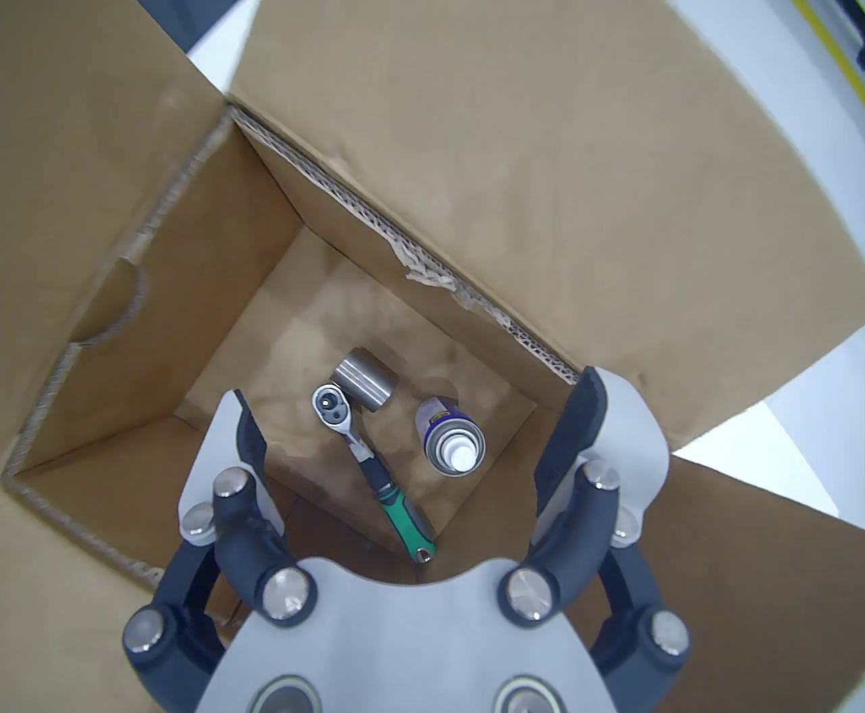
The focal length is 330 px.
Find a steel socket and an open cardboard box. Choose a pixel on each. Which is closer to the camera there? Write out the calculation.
Steel socket: at (365, 380), depth ~ 28.2 cm
Open cardboard box: at (540, 202), depth ~ 14.2 cm
Comparison: 14.2 < 28.2
Closer to the camera: open cardboard box
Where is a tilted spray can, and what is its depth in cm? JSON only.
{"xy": [453, 437], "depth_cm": 22.1}
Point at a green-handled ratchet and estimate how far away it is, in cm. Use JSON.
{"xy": [367, 460], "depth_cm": 30.5}
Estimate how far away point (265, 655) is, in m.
0.05
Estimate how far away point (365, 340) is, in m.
0.31
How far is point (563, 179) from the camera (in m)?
0.14
